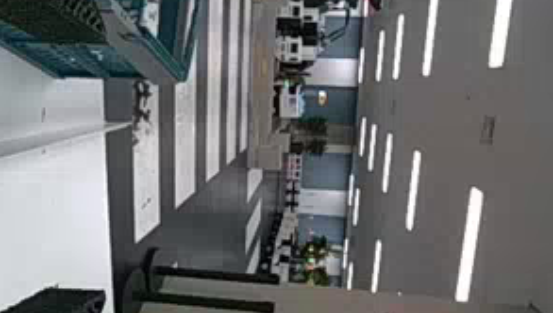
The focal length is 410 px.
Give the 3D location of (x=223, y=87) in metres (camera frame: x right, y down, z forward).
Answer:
(-0.612, -0.787, 4.695)

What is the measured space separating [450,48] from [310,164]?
30.338 ft

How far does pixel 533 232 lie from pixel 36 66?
3.398 metres

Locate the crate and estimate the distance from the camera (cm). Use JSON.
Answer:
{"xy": [134, 46], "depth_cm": 36.5}

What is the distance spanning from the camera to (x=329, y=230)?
14.042 m

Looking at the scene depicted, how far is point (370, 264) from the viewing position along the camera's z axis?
9386 millimetres

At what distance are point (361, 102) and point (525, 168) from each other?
33.106 feet

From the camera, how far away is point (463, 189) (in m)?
4.429

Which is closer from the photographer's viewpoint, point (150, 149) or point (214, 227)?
point (150, 149)

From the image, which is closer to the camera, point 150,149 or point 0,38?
point 0,38

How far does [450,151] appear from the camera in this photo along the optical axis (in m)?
4.922

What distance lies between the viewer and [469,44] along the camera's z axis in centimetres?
460.8

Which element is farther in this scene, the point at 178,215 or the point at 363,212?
the point at 363,212

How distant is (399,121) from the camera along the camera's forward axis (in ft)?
25.788

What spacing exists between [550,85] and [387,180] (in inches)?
219.66

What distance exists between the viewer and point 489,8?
13.520 ft

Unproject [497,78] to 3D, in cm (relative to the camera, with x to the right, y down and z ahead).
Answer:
(201.6, -71.6, 382.6)

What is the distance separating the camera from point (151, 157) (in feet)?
8.847
